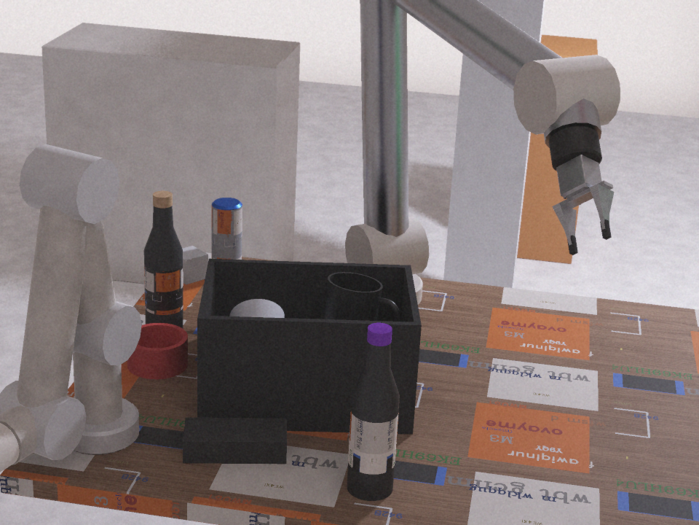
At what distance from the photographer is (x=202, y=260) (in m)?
2.16

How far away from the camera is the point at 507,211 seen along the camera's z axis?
351.8cm

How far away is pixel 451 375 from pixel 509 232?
1.69 meters

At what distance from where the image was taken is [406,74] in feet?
6.61

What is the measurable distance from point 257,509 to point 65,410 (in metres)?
0.27

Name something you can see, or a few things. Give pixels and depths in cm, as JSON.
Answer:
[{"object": "box", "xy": [234, 440], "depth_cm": 163.5}, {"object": "bottle", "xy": [373, 421], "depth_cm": 153.8}]

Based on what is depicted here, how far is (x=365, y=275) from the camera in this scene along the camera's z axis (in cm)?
178.8

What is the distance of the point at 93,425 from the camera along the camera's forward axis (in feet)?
5.42

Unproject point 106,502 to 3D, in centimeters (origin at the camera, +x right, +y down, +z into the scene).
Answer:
(-31.0, 30.5, 158.8)

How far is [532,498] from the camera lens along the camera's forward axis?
1.61m

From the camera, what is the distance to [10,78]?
6.16 meters

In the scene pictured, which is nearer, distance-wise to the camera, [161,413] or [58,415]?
[58,415]

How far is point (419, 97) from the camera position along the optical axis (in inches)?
243.96

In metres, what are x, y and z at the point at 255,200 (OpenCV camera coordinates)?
(-0.292, -0.190, 3.848)

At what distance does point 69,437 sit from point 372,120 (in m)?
0.74

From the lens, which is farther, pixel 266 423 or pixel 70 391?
pixel 70 391

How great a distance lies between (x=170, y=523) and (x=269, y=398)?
49.41 inches

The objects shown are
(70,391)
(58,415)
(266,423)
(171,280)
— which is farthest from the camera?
(171,280)
